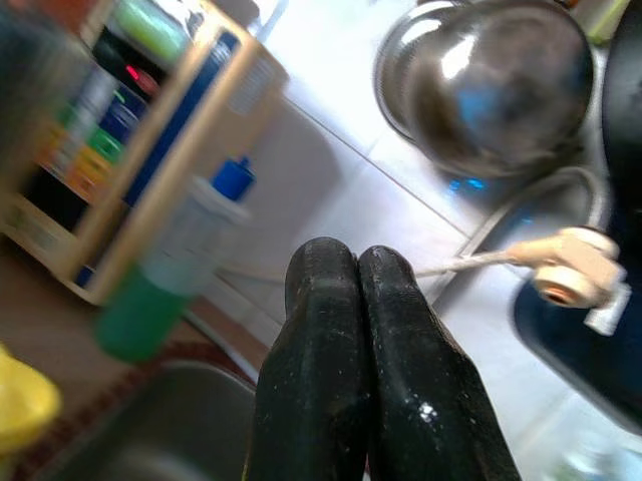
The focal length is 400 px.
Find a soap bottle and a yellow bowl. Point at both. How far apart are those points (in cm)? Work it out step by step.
Soap bottle: at (154, 293), depth ≈ 33.6 cm
Yellow bowl: at (30, 398), depth ≈ 21.3 cm
Gap in the image plane ≈ 4.2 cm
Depth gap = 33.6 − 21.3 = 12.3 cm
Straight-line distance = √(gap in the image plane² + depth gap²) = √(4.2² + 12.3²) = 13.0 cm
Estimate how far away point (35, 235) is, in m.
0.35
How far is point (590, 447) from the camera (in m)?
0.52
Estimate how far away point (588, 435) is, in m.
0.52
